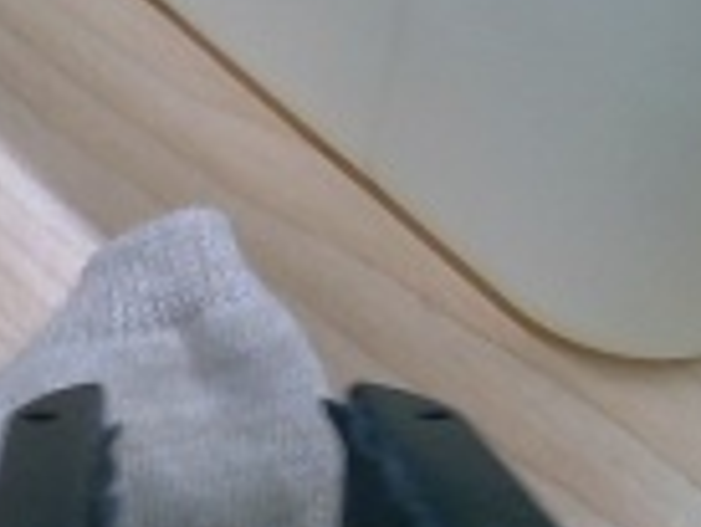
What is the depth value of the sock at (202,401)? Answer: That's 0.098 meters.
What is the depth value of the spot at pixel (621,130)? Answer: That's 0.142 meters.
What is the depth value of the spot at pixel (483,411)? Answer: That's 0.164 meters.
